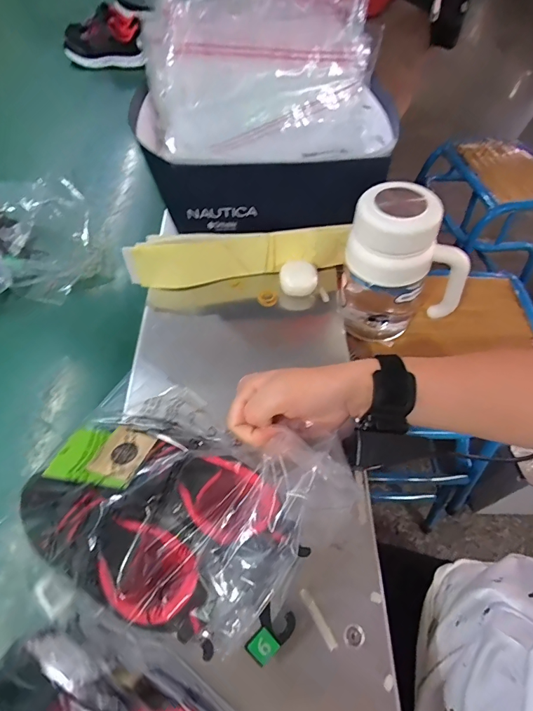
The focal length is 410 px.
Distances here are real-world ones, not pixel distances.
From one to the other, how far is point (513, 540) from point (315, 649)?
0.89m

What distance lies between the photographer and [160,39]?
54.8 cm

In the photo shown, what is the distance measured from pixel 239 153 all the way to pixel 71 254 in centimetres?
27.8

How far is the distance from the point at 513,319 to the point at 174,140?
541 millimetres

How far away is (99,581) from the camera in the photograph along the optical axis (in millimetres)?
273

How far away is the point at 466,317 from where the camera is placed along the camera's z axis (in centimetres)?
57.0

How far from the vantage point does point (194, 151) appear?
23.19 inches

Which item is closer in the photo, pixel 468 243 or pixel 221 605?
pixel 221 605

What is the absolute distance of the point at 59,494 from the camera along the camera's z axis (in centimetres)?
31.5

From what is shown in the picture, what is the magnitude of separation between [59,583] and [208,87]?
1.985ft

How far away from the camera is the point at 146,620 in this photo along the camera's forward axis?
27.1 centimetres

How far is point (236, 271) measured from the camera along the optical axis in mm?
525

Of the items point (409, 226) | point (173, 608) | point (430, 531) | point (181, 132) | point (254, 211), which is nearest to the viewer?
point (173, 608)

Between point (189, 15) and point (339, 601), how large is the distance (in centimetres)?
69.5

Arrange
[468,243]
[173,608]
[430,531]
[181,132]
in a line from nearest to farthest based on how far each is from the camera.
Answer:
1. [173,608]
2. [181,132]
3. [430,531]
4. [468,243]

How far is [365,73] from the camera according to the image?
1.931 feet

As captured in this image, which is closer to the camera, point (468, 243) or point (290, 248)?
point (290, 248)

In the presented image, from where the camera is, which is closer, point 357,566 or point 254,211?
point 357,566

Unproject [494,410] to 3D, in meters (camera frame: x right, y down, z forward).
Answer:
(0.190, 0.046, 0.341)

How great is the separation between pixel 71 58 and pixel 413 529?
1.32 m

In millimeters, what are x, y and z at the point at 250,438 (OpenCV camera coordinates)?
(-13, 68, 335)

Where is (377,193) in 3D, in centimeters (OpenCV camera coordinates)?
(11.8, -17.2, 43.2)

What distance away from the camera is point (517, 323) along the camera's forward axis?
1.875ft
